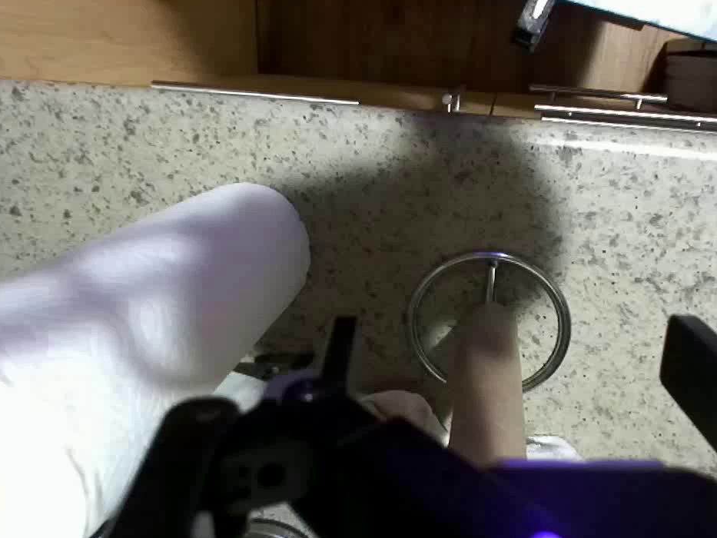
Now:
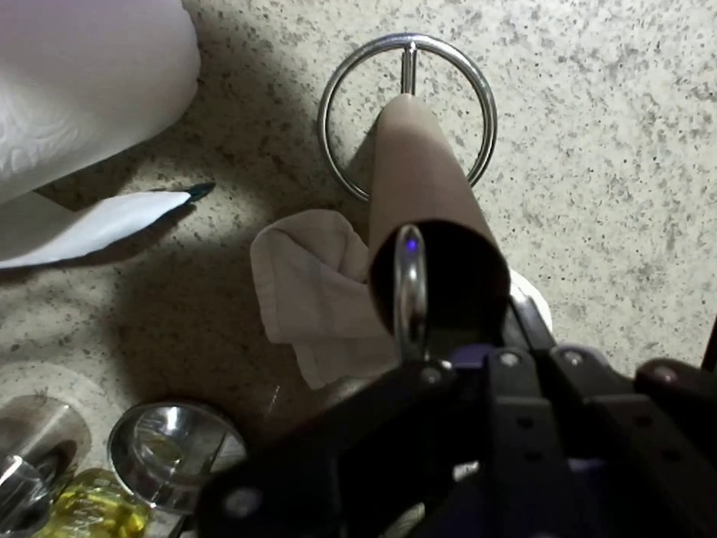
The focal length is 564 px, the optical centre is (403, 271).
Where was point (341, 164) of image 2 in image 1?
[425, 349]
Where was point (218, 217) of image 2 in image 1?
hidden
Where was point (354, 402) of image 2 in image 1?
on the gripper
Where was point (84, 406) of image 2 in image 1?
hidden
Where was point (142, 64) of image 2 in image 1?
[264, 305]
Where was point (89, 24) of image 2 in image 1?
[228, 310]
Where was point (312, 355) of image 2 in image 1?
hidden
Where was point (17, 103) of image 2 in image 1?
hidden
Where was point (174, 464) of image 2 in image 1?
out of view
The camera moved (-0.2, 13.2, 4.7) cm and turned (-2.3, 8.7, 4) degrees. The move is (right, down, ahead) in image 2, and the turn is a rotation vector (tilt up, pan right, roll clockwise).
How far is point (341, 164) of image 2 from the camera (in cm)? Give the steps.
Match in image 1: (425, 349)
Lens distortion: small
Corrected for the turn = (425, 349) rotated by (2.3, -8.7, -4) degrees = (344, 328)
Parallax in y = 328 - 164 = 164 px
Pixels from centre = 328 - 271 = 57 px
Depth = (focal length · move down - pixels from centre · move ahead) / parallax = (564 · 13.2 - 57 · 4.7) / 164 = (7444.8 - 267.9) / 164 = 7176.9 / 164 = 43.8 cm
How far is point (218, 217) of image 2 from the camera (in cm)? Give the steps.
Match in image 1: hidden, so can't triangulate
Depth ≈ 45.6 cm
